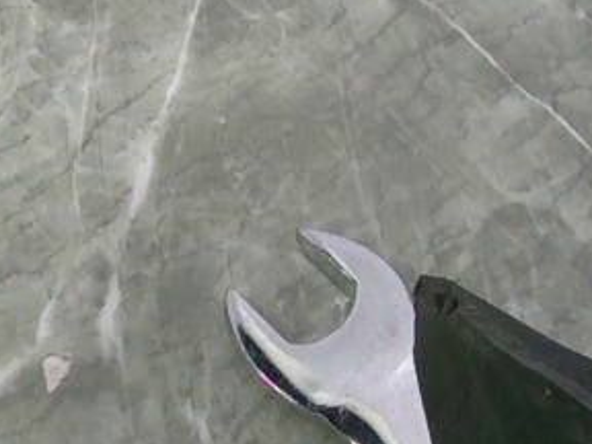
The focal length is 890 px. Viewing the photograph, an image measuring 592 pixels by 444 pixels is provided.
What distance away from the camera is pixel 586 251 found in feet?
0.789

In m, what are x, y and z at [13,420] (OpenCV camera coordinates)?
(-0.066, 0.046, 0.204)

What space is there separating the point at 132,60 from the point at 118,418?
0.103m

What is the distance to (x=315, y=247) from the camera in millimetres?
230

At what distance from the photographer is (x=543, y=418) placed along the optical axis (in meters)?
0.100

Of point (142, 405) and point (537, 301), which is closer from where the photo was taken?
point (142, 405)

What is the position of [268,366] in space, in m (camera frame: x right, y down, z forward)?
(-0.007, 0.034, 0.214)

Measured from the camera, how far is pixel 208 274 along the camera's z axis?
0.742 feet

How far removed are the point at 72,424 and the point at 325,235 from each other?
0.078 meters

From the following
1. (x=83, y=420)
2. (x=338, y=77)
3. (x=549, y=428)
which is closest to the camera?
(x=549, y=428)

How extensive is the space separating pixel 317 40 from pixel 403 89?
0.096 feet

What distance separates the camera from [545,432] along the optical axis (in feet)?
0.328

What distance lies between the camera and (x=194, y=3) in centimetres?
26.4

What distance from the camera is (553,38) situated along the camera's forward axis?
0.272 m

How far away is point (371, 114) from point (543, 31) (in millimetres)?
61

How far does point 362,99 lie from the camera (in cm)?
25.5

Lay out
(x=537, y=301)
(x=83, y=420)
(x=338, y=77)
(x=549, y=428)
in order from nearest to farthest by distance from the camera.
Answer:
(x=549, y=428), (x=83, y=420), (x=537, y=301), (x=338, y=77)

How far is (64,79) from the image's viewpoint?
24.7 cm

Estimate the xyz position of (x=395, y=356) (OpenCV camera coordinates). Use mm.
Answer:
(22, 31, 215)

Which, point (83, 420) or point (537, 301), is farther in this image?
point (537, 301)

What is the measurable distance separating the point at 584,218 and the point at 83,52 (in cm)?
14.5

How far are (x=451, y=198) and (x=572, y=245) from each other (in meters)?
0.033
